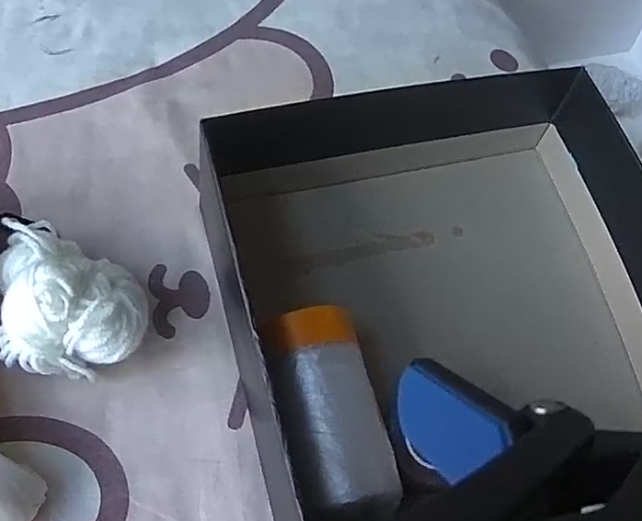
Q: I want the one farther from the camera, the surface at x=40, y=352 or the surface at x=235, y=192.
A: The surface at x=235, y=192.
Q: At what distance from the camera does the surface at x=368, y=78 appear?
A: About 391 mm.
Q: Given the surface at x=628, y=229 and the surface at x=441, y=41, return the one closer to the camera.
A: The surface at x=628, y=229.
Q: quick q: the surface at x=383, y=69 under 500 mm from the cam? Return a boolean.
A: True
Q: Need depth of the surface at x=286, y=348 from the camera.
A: About 265 mm.
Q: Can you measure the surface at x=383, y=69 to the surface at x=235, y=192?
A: About 134 mm.
